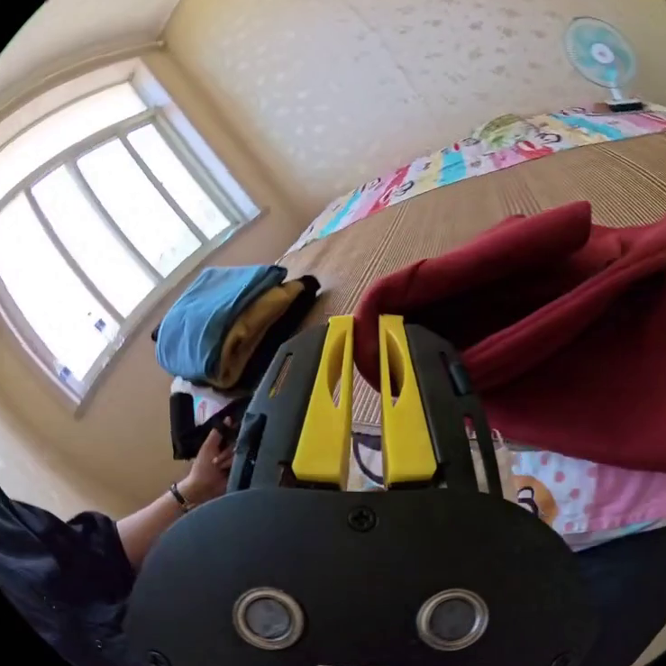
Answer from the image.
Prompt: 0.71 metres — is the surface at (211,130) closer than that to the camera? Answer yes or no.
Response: No

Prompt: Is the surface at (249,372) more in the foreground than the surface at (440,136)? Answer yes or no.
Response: Yes

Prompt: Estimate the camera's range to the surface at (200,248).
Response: 1.95 metres

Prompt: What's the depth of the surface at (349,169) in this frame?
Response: 1.77 metres

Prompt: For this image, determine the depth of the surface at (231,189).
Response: 2.03 metres

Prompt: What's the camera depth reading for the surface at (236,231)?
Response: 2.04 metres

